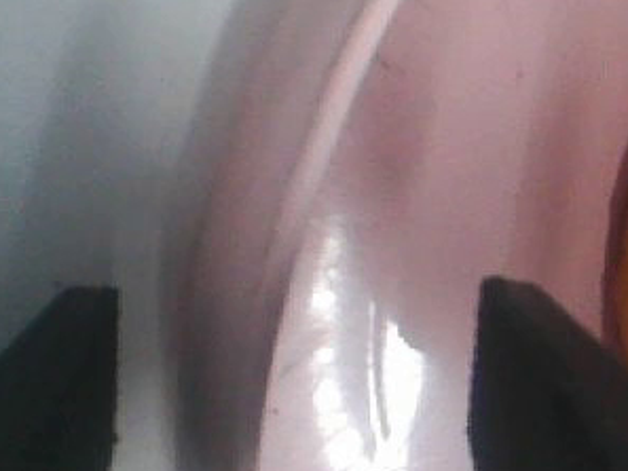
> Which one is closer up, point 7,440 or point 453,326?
Point 7,440
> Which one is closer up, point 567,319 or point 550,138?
Point 567,319
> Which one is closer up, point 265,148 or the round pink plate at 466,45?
Point 265,148
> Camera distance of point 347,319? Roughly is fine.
About 156 millimeters
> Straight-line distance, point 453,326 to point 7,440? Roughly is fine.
About 97 millimeters
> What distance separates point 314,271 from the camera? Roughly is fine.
About 148 millimeters
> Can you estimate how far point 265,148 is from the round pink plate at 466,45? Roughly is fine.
About 40 millimeters
